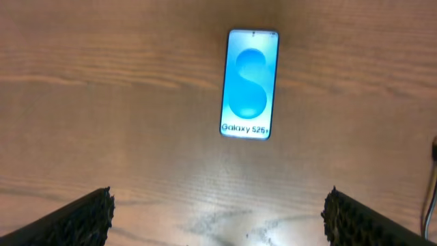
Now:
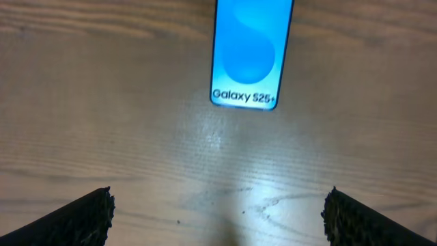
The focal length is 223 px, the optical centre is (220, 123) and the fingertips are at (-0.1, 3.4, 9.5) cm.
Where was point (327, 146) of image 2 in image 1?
[313, 170]
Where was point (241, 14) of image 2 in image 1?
[242, 71]
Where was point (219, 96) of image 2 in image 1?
[226, 128]
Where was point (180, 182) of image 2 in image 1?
[191, 206]
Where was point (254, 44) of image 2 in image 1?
[251, 91]
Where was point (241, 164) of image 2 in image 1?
[243, 187]
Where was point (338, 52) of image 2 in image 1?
[311, 98]
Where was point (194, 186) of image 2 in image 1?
[203, 209]
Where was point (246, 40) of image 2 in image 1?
[246, 88]
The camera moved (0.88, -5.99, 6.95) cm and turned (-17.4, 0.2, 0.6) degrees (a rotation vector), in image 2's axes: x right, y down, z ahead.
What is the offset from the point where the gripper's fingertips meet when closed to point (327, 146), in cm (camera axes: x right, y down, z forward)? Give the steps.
In image 1: (313, 170)
Lens distortion: small
Corrected for the turn = (313, 170) rotated by (17.4, -0.2, -0.6) degrees = (311, 101)
Disparity in y = 101 - 146 = -45 px
Pixels from centre = 101 - 123 = -22 px
Depth = (focal length · move down - pixels from centre · move ahead) / disparity = (223 · (-5.99) - (-22) · 6.95) / (-45) = (-1335.77 - (-152.9)) / (-45) = -1182.87 / (-45) = 26.3 cm
Right of the camera ≈ 12.8 cm
Down from the camera ≈ 2.8 cm
Offset = (right, down, depth) - fingertips = (12.8, 2.8, 26.3) - (-0.1, 3.4, 9.5) = (12.9, -0.6, 16.8) cm
If I closed now, would that point be between the fingertips? no
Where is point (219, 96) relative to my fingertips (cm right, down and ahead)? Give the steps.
In image 1: (226, 128)
Lens distortion: small
Corrected for the turn = (226, 128) rotated by (17.4, -0.2, -0.6) degrees = (225, 59)
Disparity in y = 59 - 96 = -37 px
Pixels from centre = 59 - 123 = -64 px
Depth = (focal length · move down - pixels from centre · move ahead) / disparity = (223 · (-5.99) - (-64) · 6.95) / (-37) = (-1335.77 - (-444.8)) / (-37) = -890.97 / (-37) = 24.1 cm
Right of the camera = (x - centre x) · depth / focal length = (219 - 220) · 24.1 / 223 = -0.1 cm
Down from the camera = (y - centre y) · depth / focal length = (96 - 123) · 24.1 / 223 = -2.9 cm
Offset = (right, down, depth) - fingertips = (-0.1, -2.9, 24.1) - (-0.1, 3.4, 9.5) = (0.0, -6.3, 14.6) cm
If I closed now, would that point be between the fingertips? no
